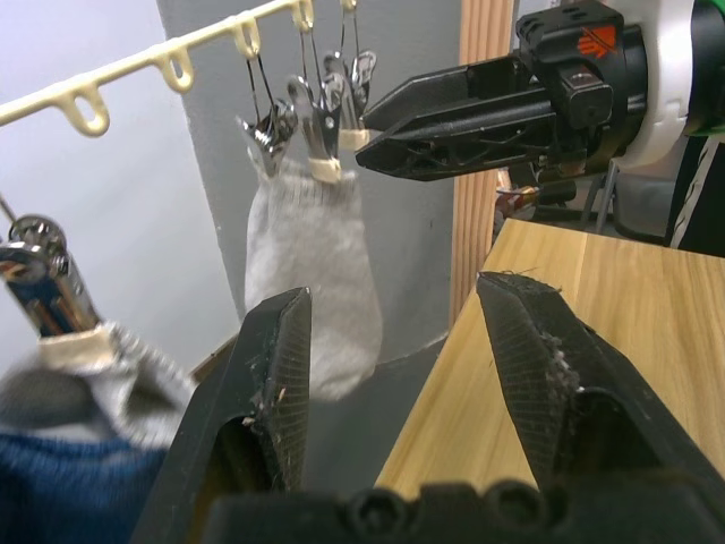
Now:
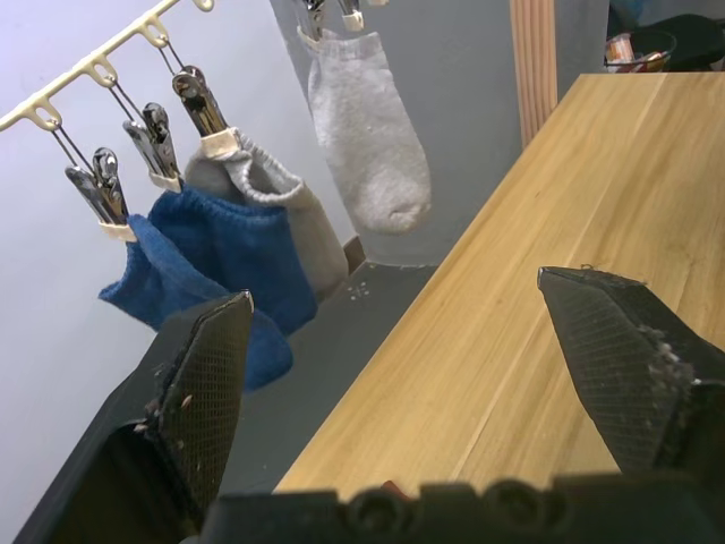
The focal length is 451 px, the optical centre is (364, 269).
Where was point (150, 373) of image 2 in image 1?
on the gripper
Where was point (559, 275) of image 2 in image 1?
on the gripper
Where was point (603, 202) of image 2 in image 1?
hidden
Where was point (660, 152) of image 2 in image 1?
[609, 327]
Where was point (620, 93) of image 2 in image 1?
[549, 247]
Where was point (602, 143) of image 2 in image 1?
hidden
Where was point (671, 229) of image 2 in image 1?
hidden
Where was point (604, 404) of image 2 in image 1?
on the gripper
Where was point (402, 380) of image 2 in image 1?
out of view
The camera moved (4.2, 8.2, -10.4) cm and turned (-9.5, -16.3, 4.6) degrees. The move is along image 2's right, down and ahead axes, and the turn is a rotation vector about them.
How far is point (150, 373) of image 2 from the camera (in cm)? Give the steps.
Match in image 1: it moves with the camera, so can't triangulate
Estimated depth ~ 6.7 cm
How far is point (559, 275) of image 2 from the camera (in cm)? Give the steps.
Match in image 1: it moves with the camera, so can't triangulate
Estimated depth ~ 9.8 cm
